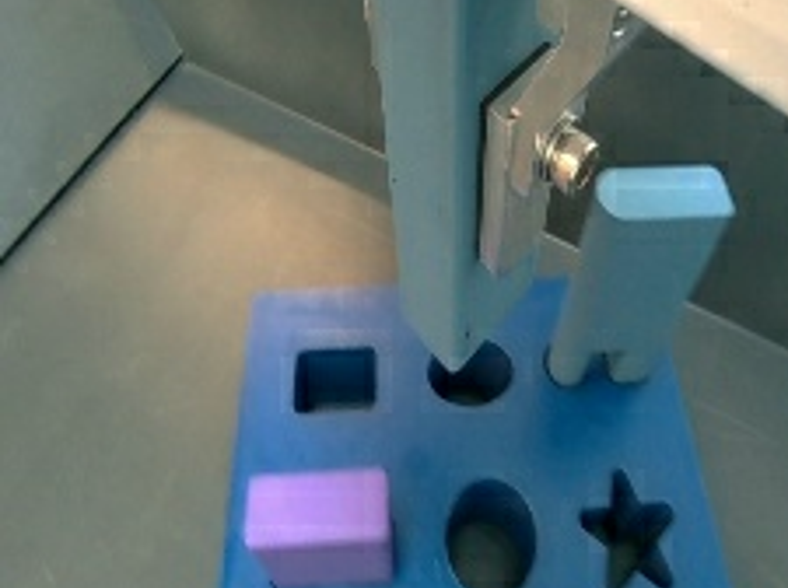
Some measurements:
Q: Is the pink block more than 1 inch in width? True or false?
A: True.
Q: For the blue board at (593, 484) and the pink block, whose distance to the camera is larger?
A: blue board
